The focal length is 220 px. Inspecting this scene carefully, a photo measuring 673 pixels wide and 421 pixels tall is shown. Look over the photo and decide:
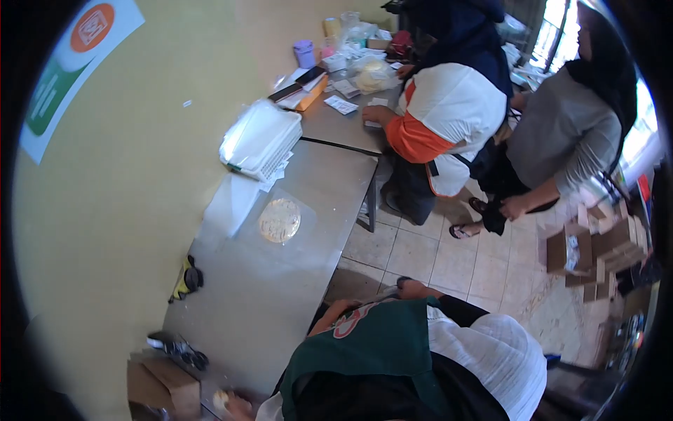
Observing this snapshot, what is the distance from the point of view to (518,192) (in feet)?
2.133

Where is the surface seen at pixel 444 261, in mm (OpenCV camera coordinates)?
(696, 323, 1292)

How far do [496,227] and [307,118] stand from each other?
1157mm

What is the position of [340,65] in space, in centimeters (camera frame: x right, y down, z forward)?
(-0.3, -86.0, 104.5)

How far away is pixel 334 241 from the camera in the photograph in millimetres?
654

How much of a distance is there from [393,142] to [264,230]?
0.501m

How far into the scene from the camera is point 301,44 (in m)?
0.854

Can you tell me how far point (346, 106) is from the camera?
2.916ft

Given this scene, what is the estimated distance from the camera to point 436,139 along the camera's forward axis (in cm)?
49.9

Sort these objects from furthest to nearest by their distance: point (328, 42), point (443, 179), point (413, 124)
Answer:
point (328, 42) → point (443, 179) → point (413, 124)

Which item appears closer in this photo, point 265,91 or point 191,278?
point 191,278

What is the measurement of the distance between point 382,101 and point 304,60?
50.4cm

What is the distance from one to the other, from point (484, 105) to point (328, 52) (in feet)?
3.443

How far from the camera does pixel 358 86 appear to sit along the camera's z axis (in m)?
0.947

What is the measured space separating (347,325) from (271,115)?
0.818 m

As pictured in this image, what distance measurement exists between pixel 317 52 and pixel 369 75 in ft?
1.347

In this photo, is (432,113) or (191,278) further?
(191,278)

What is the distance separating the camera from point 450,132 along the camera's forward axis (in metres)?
0.472

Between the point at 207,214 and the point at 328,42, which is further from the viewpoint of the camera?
the point at 328,42

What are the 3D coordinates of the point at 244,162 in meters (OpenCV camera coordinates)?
(-0.345, -0.180, 0.705)

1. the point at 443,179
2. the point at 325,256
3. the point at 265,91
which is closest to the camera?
the point at 325,256

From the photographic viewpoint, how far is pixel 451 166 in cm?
68.4

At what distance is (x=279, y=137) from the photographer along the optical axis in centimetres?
72.6
